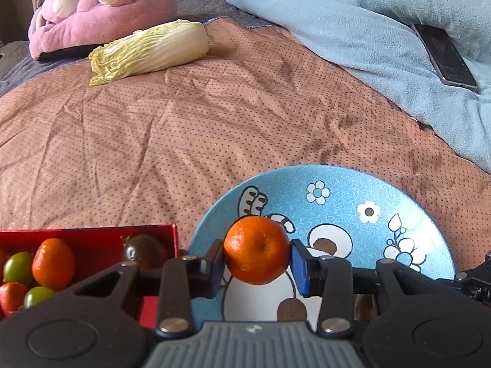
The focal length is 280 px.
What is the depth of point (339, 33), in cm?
39.7
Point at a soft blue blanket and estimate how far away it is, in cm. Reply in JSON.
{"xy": [381, 5], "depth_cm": 41.1}
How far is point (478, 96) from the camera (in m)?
0.321
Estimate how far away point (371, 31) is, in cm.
37.6
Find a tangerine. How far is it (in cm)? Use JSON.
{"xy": [256, 250], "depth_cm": 13.6}
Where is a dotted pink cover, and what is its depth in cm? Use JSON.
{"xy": [184, 128], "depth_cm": 30.5}
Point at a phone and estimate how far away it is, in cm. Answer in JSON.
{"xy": [444, 55], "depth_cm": 35.1}
